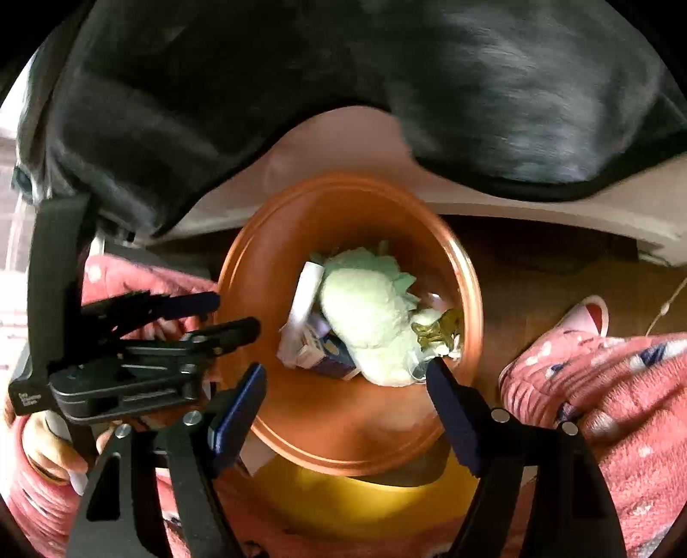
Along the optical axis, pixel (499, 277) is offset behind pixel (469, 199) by 11 centimetres.
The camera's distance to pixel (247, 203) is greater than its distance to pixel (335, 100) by 22 centimetres.
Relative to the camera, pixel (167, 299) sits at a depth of 16 centimetres.
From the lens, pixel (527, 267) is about 33 centimetres away.
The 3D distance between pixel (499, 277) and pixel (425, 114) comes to 34 centimetres.
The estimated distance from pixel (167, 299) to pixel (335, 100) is 18 centimetres.
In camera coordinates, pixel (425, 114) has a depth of 7 centimetres.
